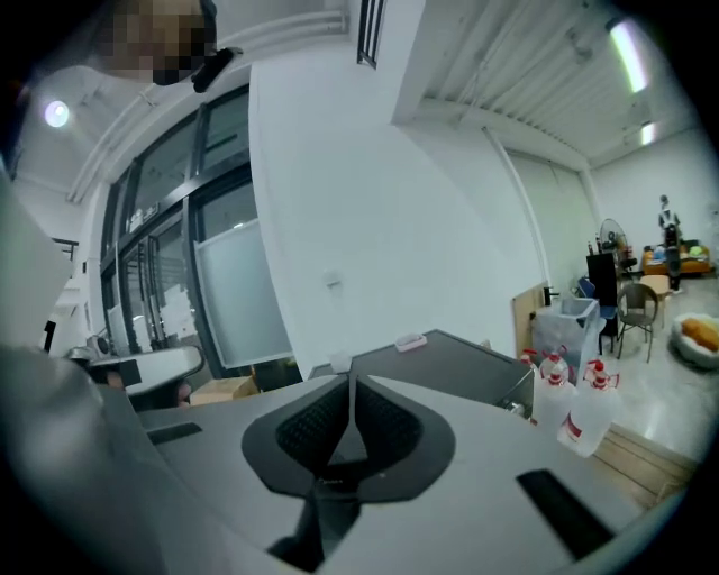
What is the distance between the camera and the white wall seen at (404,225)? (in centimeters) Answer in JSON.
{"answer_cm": 105.0}
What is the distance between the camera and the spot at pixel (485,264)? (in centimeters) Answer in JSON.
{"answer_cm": 108.9}
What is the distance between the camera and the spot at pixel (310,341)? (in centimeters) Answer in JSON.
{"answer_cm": 101.9}
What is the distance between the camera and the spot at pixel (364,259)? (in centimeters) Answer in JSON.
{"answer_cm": 103.6}
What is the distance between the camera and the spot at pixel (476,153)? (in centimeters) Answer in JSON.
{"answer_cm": 109.9}
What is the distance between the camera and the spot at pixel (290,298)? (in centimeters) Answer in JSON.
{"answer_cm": 100.5}
